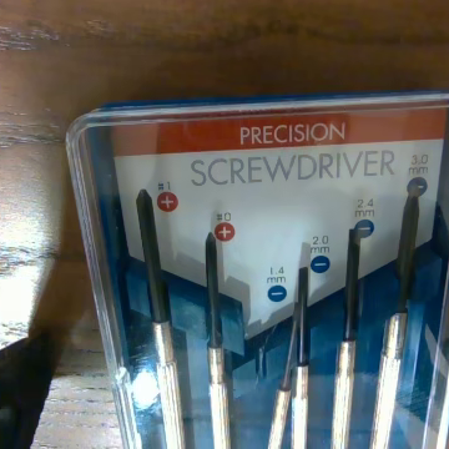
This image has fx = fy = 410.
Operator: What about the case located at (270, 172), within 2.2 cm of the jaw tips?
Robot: no
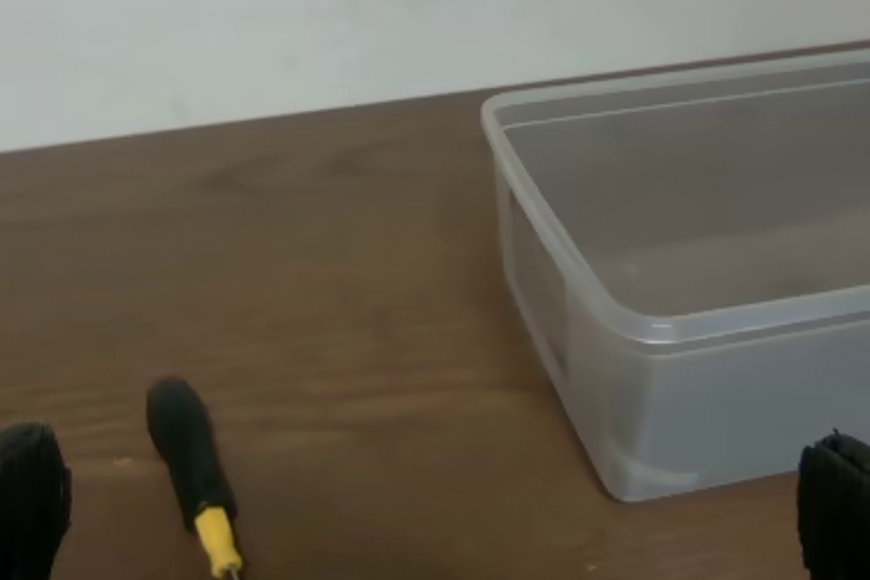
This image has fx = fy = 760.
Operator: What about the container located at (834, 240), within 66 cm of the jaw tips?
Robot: yes
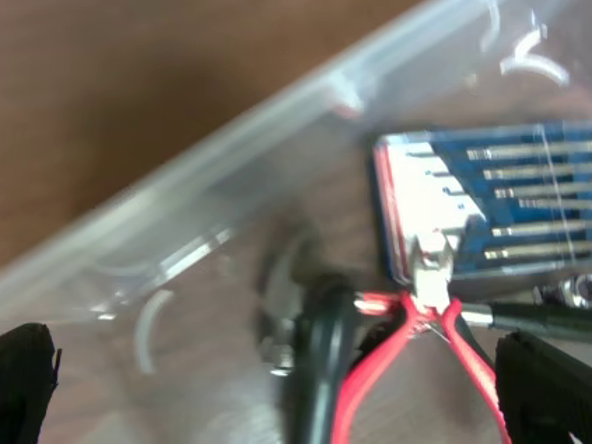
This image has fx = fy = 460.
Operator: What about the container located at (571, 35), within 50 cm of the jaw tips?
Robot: yes
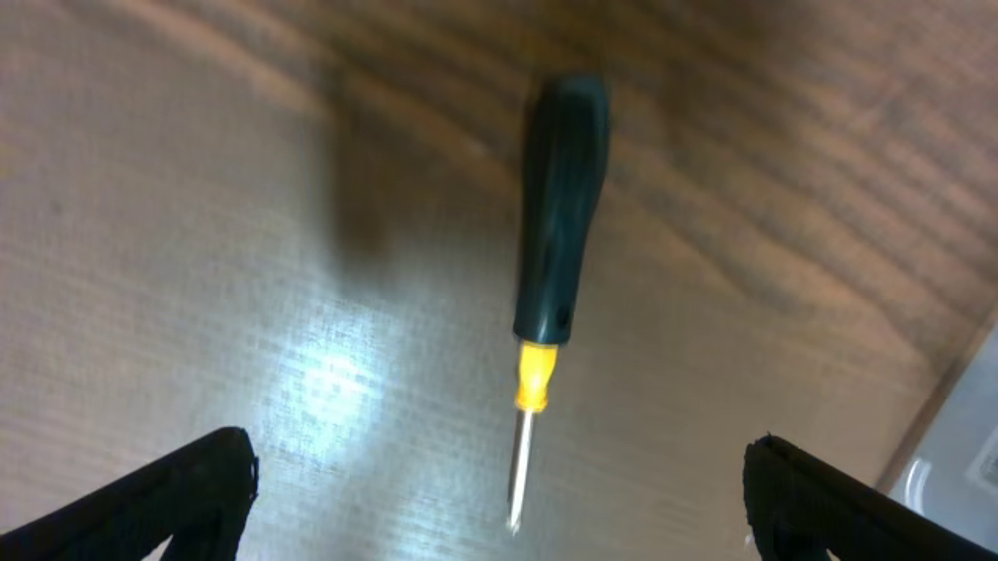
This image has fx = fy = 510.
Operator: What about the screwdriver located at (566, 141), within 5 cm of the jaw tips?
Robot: no
